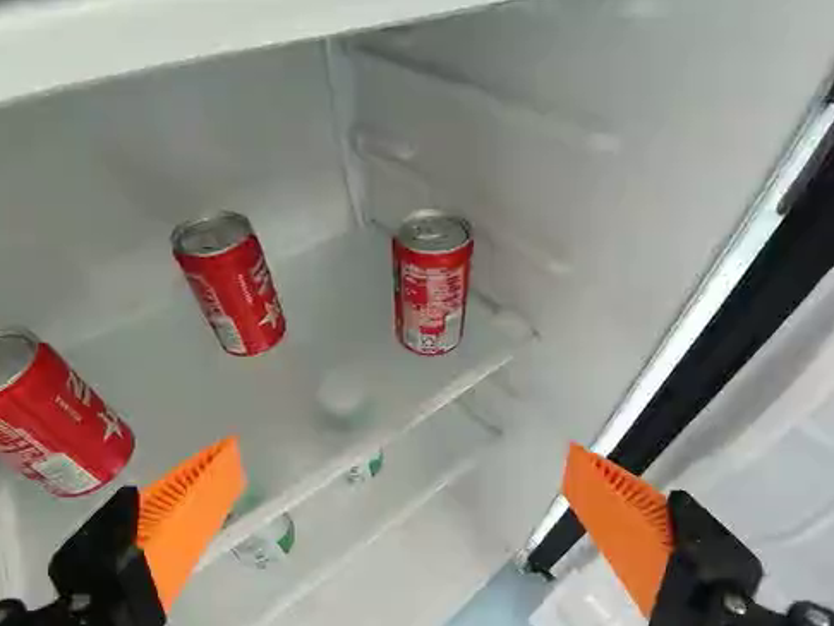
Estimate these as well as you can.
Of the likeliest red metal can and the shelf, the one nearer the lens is the likeliest red metal can.
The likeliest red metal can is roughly 54 millimetres across.
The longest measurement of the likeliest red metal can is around 111 millimetres.
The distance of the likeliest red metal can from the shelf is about 129 millimetres.
